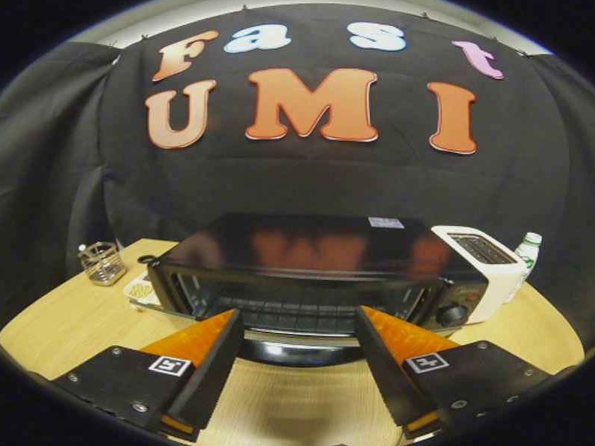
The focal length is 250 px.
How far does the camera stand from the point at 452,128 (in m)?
0.512

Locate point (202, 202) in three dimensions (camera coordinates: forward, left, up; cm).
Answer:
(76.2, 30.9, 8.0)

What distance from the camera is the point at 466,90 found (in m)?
0.452

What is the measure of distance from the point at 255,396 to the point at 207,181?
0.677 meters

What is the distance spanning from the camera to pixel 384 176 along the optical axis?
1.980 feet

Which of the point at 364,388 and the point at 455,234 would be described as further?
the point at 455,234

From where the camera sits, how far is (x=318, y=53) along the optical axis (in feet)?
1.619

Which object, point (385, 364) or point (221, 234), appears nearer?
point (385, 364)

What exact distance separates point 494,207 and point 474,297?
55.8 centimetres

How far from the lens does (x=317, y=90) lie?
537 mm

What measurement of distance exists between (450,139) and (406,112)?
0.476 ft

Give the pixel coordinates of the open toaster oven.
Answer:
(308, 279)

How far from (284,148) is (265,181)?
121 mm

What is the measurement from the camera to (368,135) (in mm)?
566

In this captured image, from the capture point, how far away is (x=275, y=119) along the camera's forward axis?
0.594 m

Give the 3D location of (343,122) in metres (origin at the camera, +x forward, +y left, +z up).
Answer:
(0.563, -0.114, 0.290)

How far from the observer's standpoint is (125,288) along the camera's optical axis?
1.623ft
